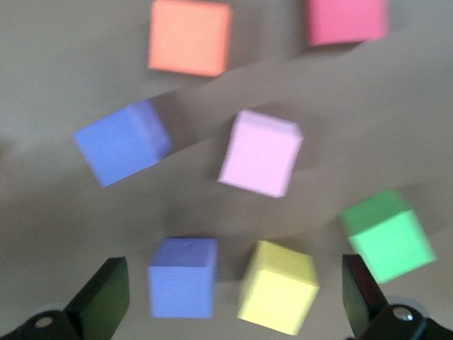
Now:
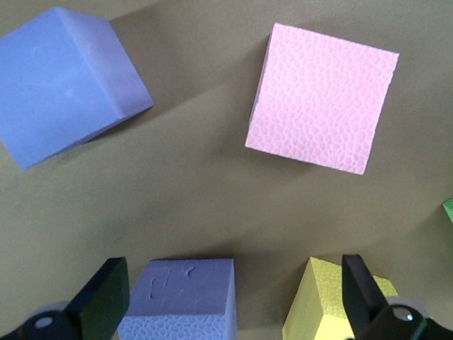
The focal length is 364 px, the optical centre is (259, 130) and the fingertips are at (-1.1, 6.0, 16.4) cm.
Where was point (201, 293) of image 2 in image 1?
[195, 257]
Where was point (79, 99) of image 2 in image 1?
[135, 152]
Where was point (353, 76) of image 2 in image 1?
[278, 146]
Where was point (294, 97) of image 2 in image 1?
[247, 155]
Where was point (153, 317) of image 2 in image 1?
[167, 267]
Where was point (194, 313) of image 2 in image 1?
[190, 267]
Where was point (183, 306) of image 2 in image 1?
[185, 263]
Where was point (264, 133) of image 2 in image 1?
[230, 174]
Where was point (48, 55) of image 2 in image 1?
[121, 130]
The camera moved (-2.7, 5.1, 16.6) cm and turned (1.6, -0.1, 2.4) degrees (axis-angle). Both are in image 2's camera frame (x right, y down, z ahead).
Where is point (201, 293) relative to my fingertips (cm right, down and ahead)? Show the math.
Same point in image 1: (195, 257)
Lens distortion: small, but the parallax is too slight for a reliable depth
Depth by eye ≈ 21.8 cm
Right of the camera = (x − centre x) × depth / focal length = (201 − 259) × 21.8 / 364 = -3.5 cm
Down from the camera = (y − centre y) × depth / focal length = (293 − 130) × 21.8 / 364 = 9.8 cm
From the fingertips = (right, down, depth) − fingertips = (-3.5, 9.8, 21.8) − (-1.1, 6.0, 16.4) = (-2.4, 3.8, 5.4) cm
Is that point where the fingertips would close? no
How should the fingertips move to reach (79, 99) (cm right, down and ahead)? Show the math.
Same point in image 1: (135, 152)
Lens distortion: small
Without the rotation = (135, 152) rotated by (-1.6, 0.1, -2.4) degrees = (137, 167)
Shift in y = 167 − 99 = 68 px
Pixels from centre = 167 − 130 = 37 px
Depth = (focal length × move down − pixels from centre × move ahead) / shift = (364 × 5.1 − 37 × 16.6) / 68 = (1856.4 − 614.2) / 68 = 1242.2 / 68 = 18.3 cm
Right of the camera = (x − centre x) × depth / focal length = (79 − 259) × 18.3 / 364 = -9.0 cm
Down from the camera = (y − centre y) × depth / focal length = (99 − 130) × 18.3 / 364 = -1.6 cm
From the fingertips = (right, down, depth) − fingertips = (-9.0, -1.6, 18.3) − (-1.1, 6.0, 16.4) = (-7.9, -7.6, 1.9) cm
Is that point where the fingertips would close? no
